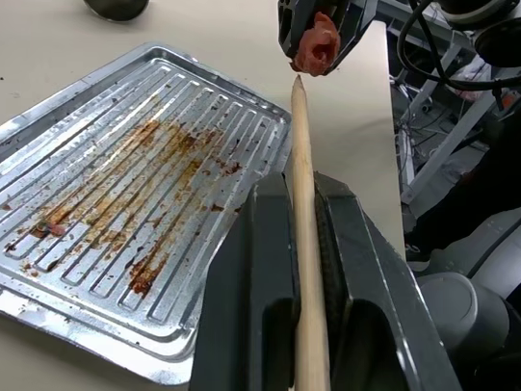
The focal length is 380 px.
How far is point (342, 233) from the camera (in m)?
0.07
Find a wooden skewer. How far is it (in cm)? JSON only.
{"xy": [311, 333], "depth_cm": 6.0}
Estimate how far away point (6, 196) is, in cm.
18.4
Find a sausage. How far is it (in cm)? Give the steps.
Location: (320, 43)
Opposite edges: (308, 73), (330, 19)
Span in pixels = sqrt((330 - 308)^2 + (73 - 19)^2) = 58 px
Actual span: about 2.2 cm
Distance from the camera = focal length * actual span / span in pixels = 380 * 2.2 / 58 = 14.4 cm
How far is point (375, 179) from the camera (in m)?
0.31
